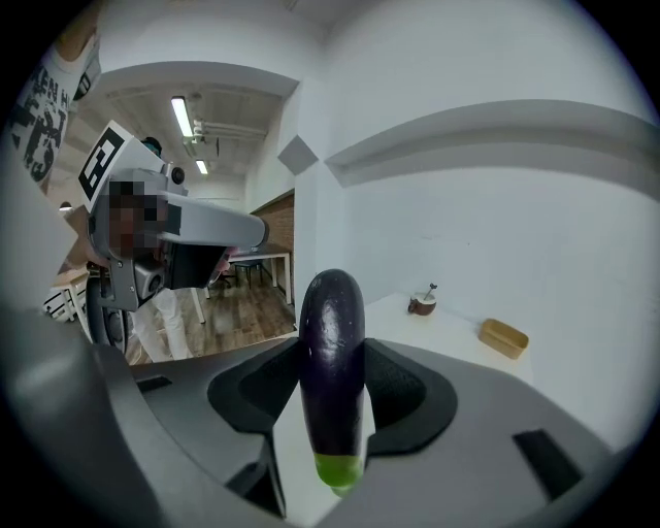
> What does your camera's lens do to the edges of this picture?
The fisheye lens bends the view and leaves the corners dark.
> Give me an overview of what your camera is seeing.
A wide-angle view shows a dark purple vegetable with a green end between two black gripper fingers, with a white table holding a small cup-like object and a tan tray beyond it. On the left, there is another grey and white device with a black-and-white marker on it, near a person who is partly in view. Behind are white walls and a room with a wooden floor, tables and ceiling lights.
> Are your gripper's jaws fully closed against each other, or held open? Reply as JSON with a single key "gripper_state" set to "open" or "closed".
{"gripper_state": "open"}
> Of the spot at pixel [298, 127] and the eggplant at [333, 355], which is a longer way from the camera?
spot at pixel [298, 127]
> the spot at pixel [298, 275] vs the spot at pixel [223, 255], which is further away
spot at pixel [298, 275]
